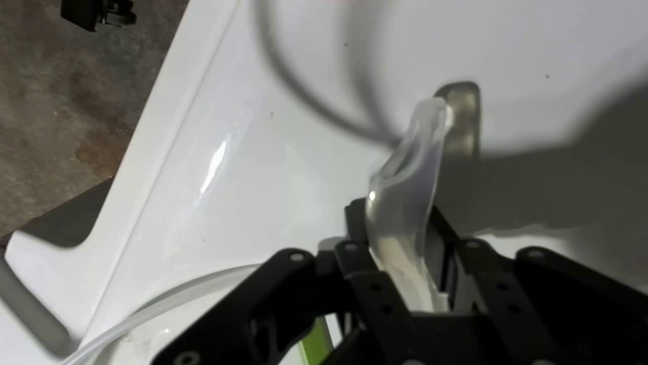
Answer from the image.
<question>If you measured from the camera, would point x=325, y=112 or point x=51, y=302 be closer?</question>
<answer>Point x=325, y=112</answer>
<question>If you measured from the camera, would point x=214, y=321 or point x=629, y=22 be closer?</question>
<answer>Point x=214, y=321</answer>
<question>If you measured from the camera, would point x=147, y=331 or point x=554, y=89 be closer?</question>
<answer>Point x=554, y=89</answer>
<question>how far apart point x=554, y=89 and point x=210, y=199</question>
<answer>0.15 m</answer>
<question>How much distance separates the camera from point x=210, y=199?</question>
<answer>0.18 m</answer>
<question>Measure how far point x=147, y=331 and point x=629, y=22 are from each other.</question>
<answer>0.25 m</answer>
